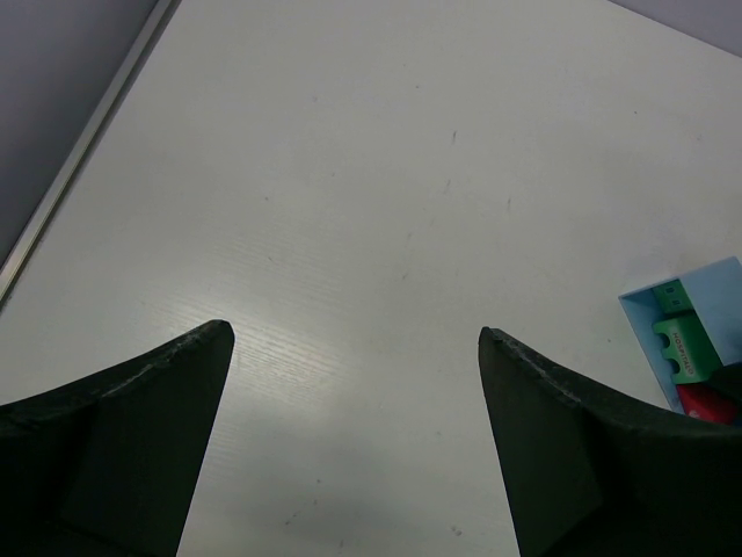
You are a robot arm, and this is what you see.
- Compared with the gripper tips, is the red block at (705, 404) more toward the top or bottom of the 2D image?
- bottom
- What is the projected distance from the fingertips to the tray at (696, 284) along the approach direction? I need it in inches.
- 6.1 in
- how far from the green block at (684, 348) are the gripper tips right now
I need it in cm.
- 38.2 cm
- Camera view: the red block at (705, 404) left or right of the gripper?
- right
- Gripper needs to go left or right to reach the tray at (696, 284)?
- right
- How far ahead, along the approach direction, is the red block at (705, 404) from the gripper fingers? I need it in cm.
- 9.4 cm
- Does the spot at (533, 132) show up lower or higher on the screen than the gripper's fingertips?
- higher
